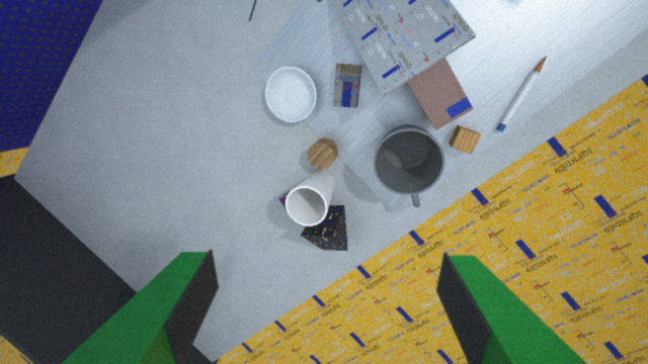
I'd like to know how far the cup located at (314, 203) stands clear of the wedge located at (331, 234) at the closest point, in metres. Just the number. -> 0.014
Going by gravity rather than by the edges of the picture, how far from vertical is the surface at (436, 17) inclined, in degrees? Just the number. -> 55
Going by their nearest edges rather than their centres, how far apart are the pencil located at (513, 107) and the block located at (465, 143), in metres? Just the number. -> 0.026
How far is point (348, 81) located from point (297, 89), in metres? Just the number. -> 0.092
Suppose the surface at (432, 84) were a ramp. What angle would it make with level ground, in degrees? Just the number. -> 0
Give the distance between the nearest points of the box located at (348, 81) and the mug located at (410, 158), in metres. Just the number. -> 0.063
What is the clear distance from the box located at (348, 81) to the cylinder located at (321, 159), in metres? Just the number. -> 0.059
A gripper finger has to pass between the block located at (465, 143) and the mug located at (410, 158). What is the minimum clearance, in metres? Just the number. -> 0.023
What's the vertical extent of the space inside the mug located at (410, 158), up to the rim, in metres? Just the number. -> 0.090
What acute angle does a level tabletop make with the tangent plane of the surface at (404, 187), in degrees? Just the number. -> 86
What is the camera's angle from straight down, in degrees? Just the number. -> 24
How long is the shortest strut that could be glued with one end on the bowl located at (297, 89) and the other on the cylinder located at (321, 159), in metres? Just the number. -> 0.043
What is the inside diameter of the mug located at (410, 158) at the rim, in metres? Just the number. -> 0.090
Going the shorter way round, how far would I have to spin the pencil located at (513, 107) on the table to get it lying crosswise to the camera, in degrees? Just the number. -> 69
